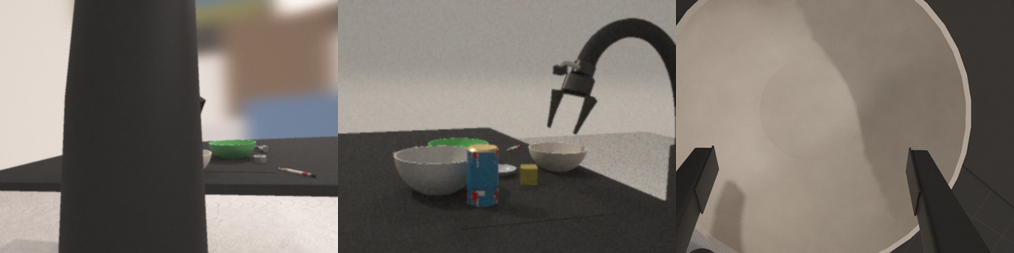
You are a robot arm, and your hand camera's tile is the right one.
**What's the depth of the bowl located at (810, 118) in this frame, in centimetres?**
Approx. 26.8 cm.

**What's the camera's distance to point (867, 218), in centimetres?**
Approx. 25.3 cm.

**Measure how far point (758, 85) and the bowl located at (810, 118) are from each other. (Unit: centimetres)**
Approx. 4.0 cm.

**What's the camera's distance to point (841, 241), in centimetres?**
Approx. 24.4 cm.

